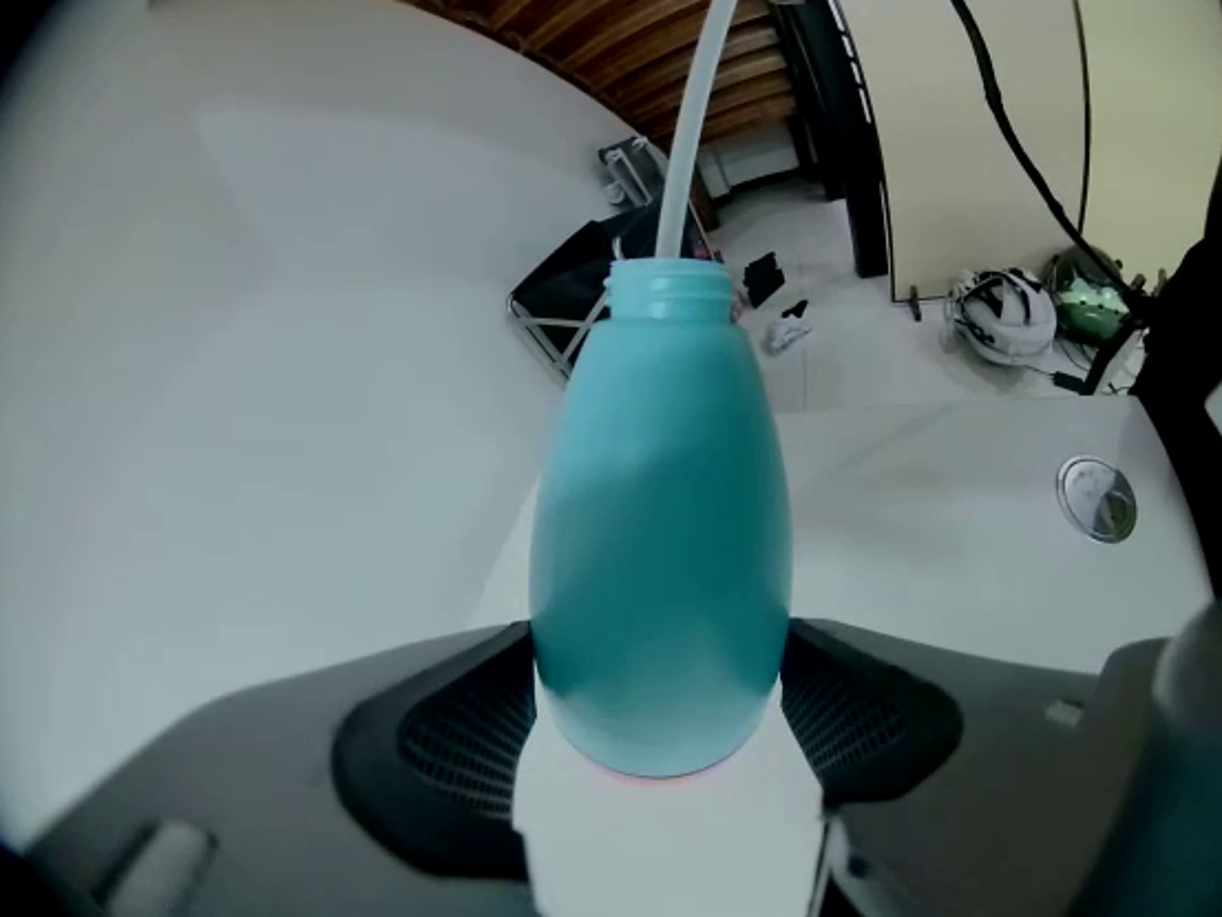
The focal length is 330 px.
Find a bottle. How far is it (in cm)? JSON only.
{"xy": [664, 560], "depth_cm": 5.9}
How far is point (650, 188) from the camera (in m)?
1.613
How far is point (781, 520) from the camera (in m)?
0.068
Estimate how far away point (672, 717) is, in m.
0.064
